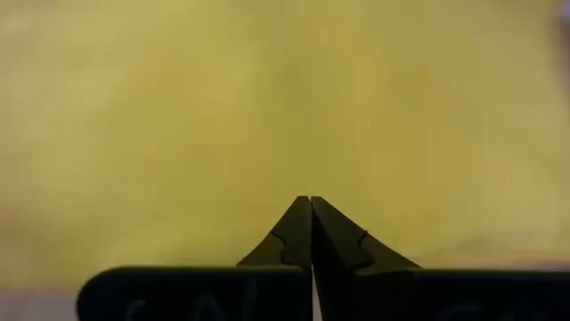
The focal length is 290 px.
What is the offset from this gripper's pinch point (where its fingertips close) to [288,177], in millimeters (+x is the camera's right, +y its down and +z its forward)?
(-10, -12, 22)

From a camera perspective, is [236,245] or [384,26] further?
[384,26]

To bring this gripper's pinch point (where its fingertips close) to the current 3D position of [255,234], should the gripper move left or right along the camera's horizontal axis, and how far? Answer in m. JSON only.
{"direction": "left", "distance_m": 0.024}

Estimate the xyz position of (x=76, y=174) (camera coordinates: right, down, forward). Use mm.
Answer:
(-91, 5, 123)

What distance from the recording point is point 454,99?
14.8 cm

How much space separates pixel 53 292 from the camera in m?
0.115

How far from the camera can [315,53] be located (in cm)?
14.5

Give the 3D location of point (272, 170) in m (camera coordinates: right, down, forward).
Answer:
(-0.007, 0.003, 0.131)

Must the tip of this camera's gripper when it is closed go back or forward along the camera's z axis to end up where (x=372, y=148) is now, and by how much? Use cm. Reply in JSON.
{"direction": "forward", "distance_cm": 2.9}

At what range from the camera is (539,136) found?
15.1 cm

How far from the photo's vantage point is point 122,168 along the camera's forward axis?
0.125 meters

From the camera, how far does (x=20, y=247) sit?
117 mm

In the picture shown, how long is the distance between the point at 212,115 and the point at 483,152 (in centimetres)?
13.6

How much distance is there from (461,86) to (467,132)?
25mm

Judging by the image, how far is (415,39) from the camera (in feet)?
0.499

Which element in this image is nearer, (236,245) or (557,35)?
(236,245)

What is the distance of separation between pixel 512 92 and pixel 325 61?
10.3cm

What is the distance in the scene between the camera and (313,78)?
14.2 cm

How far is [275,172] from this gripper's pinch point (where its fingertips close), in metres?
0.031

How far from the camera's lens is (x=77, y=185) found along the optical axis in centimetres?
12.2

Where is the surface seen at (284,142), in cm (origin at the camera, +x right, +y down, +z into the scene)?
(-0.1, -1.0, 13.4)

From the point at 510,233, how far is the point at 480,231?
0.016 metres

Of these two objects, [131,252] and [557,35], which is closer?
[131,252]

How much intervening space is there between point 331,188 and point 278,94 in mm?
51
